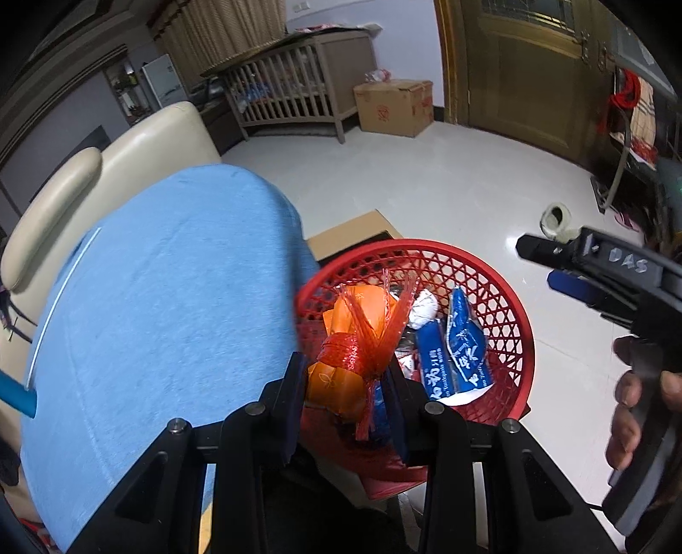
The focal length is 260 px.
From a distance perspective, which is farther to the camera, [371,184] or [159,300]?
[371,184]

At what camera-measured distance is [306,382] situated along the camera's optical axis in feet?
0.348

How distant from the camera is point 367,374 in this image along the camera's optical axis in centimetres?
10.6

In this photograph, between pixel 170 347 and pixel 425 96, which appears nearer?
pixel 170 347

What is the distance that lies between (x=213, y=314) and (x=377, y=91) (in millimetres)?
1836

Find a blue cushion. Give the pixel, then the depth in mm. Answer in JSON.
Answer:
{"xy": [162, 320], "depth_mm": 229}

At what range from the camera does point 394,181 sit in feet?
4.289

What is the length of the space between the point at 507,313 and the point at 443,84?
2.067 m

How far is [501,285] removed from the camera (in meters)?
0.229

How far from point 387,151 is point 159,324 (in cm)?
167.7

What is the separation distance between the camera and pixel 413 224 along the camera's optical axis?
109.5 centimetres

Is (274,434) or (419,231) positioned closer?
(274,434)

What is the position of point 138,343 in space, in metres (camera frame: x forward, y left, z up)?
(0.219, 0.220, -0.056)

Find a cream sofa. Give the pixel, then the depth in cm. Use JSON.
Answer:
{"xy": [171, 128], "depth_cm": 57.5}

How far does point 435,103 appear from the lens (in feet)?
5.174

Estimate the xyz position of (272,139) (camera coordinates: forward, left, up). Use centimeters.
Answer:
(207.5, 62.9, 141.0)

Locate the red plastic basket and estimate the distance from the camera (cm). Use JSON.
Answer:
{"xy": [490, 298], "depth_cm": 24.7}

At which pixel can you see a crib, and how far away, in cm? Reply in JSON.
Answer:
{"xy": [290, 94], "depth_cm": 151.7}

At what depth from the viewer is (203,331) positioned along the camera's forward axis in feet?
0.684

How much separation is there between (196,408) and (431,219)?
1.137 meters

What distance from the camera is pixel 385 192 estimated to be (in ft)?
4.135
